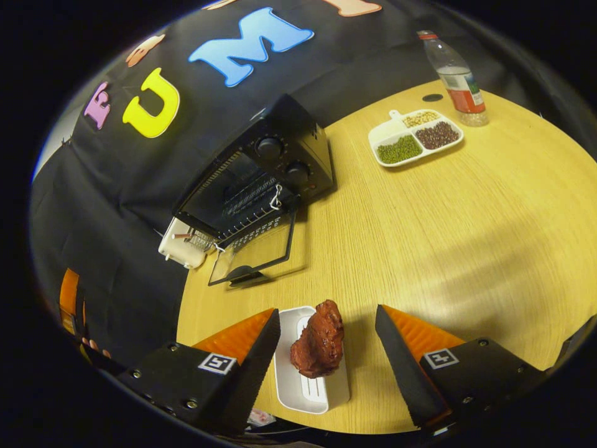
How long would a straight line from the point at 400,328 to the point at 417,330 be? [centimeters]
1.1 cm
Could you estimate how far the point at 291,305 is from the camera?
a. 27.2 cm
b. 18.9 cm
a. 27.2 cm
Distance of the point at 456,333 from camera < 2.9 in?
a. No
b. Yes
a. No
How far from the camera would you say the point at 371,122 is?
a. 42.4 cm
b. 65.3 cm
a. 42.4 cm
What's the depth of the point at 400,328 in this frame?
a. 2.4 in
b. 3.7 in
b. 3.7 in
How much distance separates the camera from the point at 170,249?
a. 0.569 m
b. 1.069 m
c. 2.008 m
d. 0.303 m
a. 0.569 m
